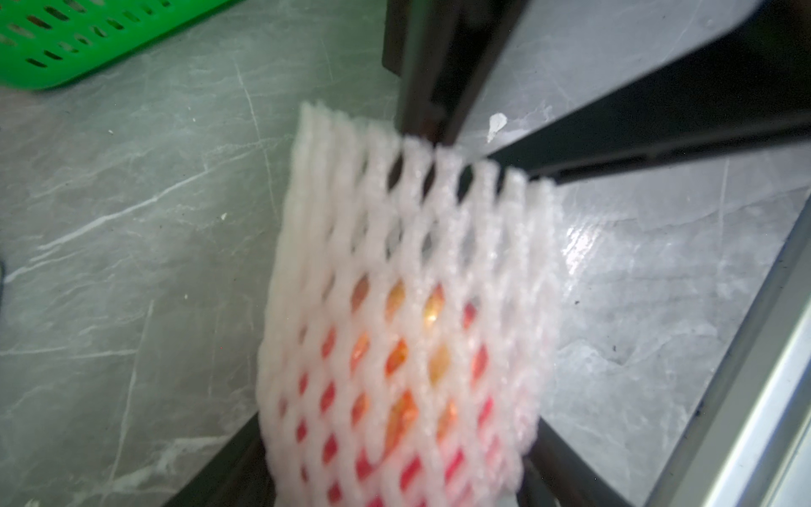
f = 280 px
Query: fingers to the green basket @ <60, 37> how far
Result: Approximately 0.193 metres.
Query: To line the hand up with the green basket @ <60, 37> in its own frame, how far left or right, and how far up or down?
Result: 0.139 metres left, 0.108 metres up.
